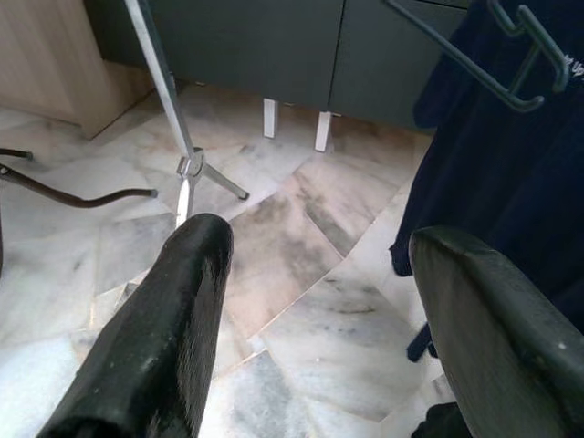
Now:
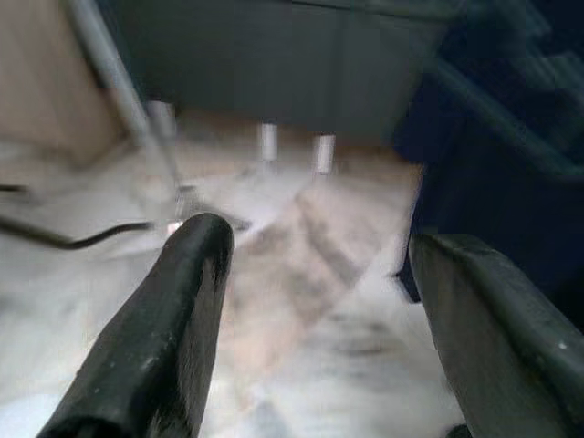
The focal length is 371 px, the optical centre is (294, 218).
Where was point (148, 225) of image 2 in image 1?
[153, 192]
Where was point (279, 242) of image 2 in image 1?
[278, 212]
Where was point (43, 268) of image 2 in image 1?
[51, 228]
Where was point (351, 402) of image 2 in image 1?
[343, 355]
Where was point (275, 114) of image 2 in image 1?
[277, 89]
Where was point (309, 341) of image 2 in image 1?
[305, 301]
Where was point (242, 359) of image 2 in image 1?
[241, 315]
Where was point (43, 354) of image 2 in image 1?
[53, 305]
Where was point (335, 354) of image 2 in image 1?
[329, 313]
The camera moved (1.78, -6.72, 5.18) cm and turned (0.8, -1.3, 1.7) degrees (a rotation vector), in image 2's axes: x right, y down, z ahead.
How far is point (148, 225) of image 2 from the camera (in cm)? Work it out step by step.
Same point in image 1: (153, 192)
Lens distortion: small
With the camera's turn undone = (153, 192) rotated by (-0.8, 1.3, -1.7) degrees = (162, 201)
Parallax in y = 201 − 225 = -24 px
Pixels from centre = 201 − 218 = -17 px
Depth = (focal length × move down − pixels from centre × move ahead) ÷ parallax = (371 × (-6.72) − (-17) × 5.18) ÷ (-24) = (-2493.12 − (-88.06)) ÷ (-24) = -2405.06 ÷ (-24) = 100.2 cm
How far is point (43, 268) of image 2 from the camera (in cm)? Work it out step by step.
Same point in image 1: (51, 228)
Lens distortion: small
With the camera's turn undone = (51, 228) rotated by (-0.8, 1.3, -1.7) degrees = (63, 240)
Parallax in y = 240 − 268 = -28 px
Pixels from centre = 240 − 218 = 22 px
Depth = (focal length × move down − pixels from centre × move ahead) ÷ parallax = (371 × (-6.72) − 22 × 5.18) ÷ (-28) = (-2493.12 − 113.96) ÷ (-28) = -2607.08 ÷ (-28) = 93.1 cm
